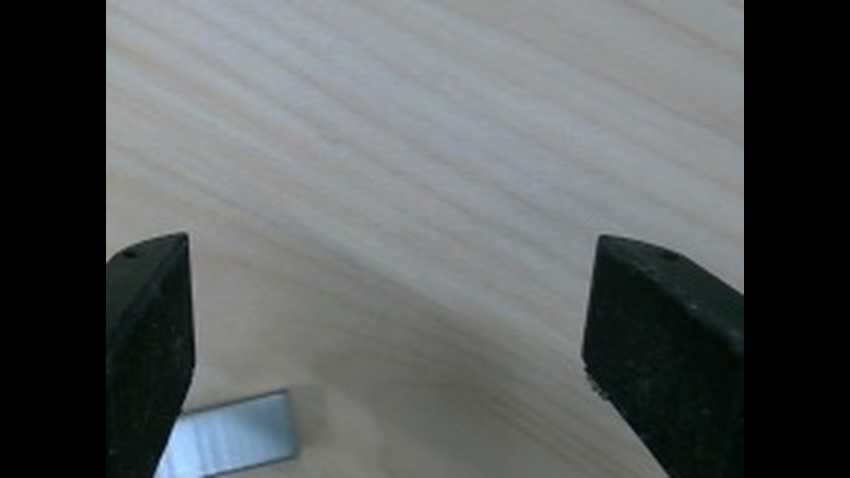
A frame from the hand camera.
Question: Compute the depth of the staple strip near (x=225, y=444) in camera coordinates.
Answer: 11.7 cm

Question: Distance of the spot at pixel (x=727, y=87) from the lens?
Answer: 14.8 cm

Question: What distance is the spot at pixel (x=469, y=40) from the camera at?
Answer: 14.4 cm

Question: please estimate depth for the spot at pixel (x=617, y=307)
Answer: 9.3 cm

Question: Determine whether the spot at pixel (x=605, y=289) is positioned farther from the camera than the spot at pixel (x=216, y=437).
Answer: no

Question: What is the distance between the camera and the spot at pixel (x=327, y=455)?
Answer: 12.8 cm

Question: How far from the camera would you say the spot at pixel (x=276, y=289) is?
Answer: 13.2 cm

